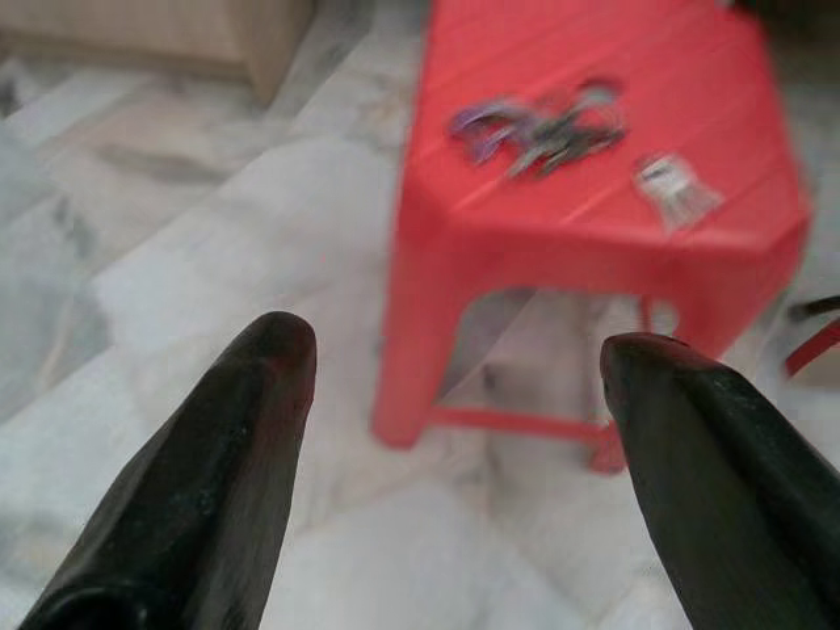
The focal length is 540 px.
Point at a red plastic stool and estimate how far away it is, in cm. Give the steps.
Location: (479, 232)
Edge pixels: (400, 205), (799, 251)
Apparent size = sqrt((799 - 400)^2 + (251 - 205)^2) = 402 px
True size ≈ 25.3 cm
Distance = focal length * true size / apparent size = 540 * 25.3 / 402 = 34.0 cm
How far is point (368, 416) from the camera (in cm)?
71.2
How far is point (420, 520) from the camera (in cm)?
65.4
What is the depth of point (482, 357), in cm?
76.5
